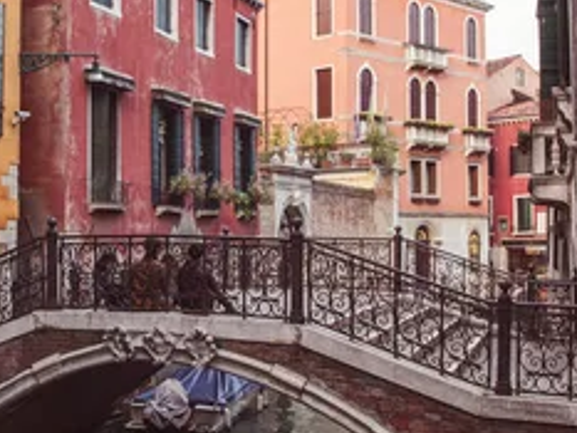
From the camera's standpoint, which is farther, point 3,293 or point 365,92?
point 365,92

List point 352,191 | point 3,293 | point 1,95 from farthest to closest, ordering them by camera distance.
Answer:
point 352,191
point 1,95
point 3,293

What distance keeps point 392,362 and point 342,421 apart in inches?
31.2

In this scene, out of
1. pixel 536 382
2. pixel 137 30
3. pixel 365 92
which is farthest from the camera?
pixel 365 92

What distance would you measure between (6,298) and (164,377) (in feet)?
28.3

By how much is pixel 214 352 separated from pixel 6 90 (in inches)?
216

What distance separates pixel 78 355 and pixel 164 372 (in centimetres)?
981

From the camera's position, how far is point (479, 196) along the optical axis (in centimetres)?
3624

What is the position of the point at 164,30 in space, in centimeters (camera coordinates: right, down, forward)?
(-222, -332, 1801)

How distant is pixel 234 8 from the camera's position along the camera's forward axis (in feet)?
69.8

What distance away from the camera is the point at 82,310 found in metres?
10.4

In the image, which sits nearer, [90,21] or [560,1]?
[560,1]

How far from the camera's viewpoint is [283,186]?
23.5 metres

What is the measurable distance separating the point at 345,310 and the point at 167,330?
69.2 inches

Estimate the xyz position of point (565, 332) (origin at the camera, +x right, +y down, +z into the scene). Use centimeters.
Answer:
(227, 95, 856)

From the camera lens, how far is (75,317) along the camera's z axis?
10.4 metres

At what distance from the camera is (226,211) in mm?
20413

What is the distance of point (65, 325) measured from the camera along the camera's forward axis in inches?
409

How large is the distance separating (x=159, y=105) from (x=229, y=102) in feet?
11.1

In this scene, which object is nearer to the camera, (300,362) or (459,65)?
(300,362)

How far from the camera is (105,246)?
35.7ft

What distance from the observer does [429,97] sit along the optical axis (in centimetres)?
3491

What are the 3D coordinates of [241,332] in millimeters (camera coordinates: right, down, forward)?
(-453, 1099, 9721)
